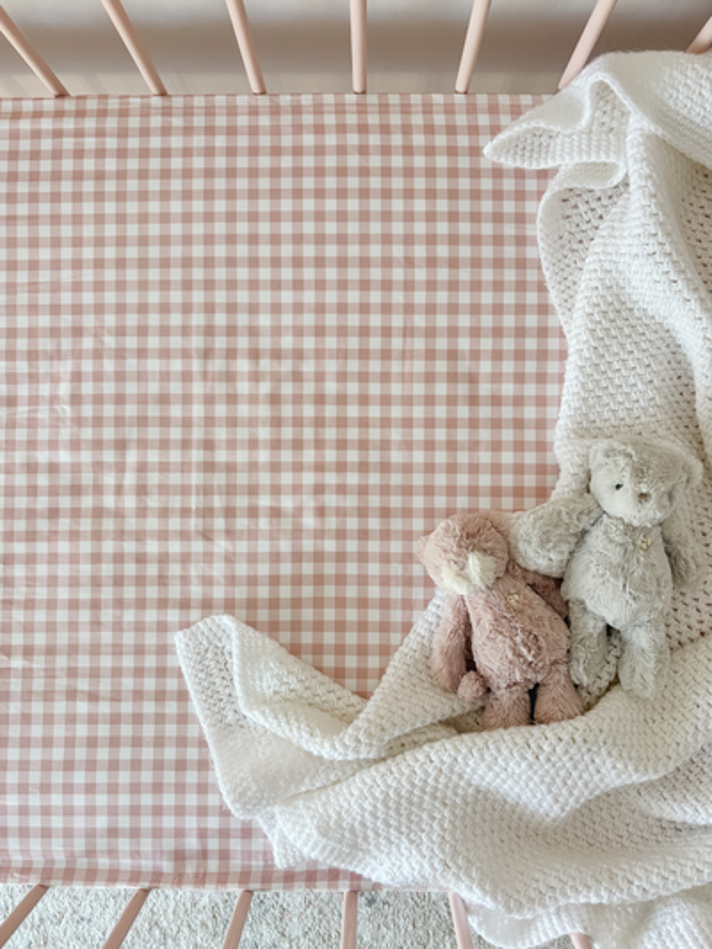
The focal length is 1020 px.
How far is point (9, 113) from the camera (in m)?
1.025
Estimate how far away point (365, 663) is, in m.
0.979
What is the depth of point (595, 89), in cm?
93.5
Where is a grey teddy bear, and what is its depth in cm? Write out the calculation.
Pixel: (618, 556)
Edge pixels: (623, 688), (627, 438)
Size in the image = √((627 − 623)² + (688 − 438)²) = 250 px
Real size ≈ 21.5 cm
Distance = focal length × real size ÷ size in the image = 1020 × 21.5 ÷ 250 = 87.7 cm
